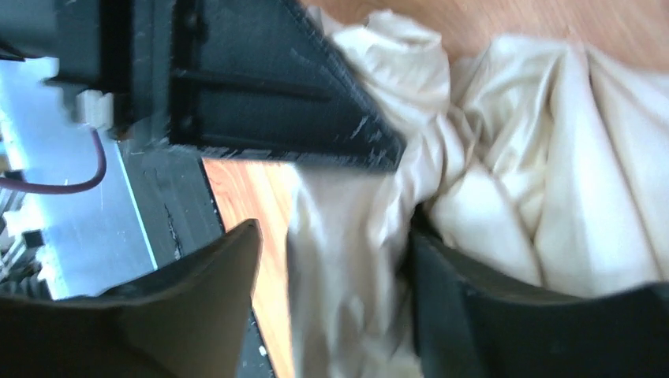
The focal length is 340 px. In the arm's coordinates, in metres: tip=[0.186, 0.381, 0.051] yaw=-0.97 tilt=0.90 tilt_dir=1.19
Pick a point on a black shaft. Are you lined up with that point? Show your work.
Black shaft: pixel (28, 27)
Where the gripper would land if lowered vertically: (363, 210)
Offset right in the image ≈ -0.042 m
Offset up in the image ≈ 0.073 m
Image right, in the arm's axes = (cos(yaw), sin(yaw)) = (cos(-0.97), sin(-0.97)) = (0.565, -0.825)
Image up, in the arm's axes = (-sin(yaw), cos(yaw)) = (0.825, 0.565)
Move = offset right · image right + offset up · image up = -0.042 · (0.565, -0.825) + 0.073 · (0.825, 0.565) = (0.036, 0.076) m
New position = tip + move = (0.186, 0.381) + (0.036, 0.076) = (0.222, 0.457) m
Distance to move = √(0.036² + 0.076²) = 0.084 m
Lined up (within 0.02 m)? 0.084 ≥ 0.02, so no
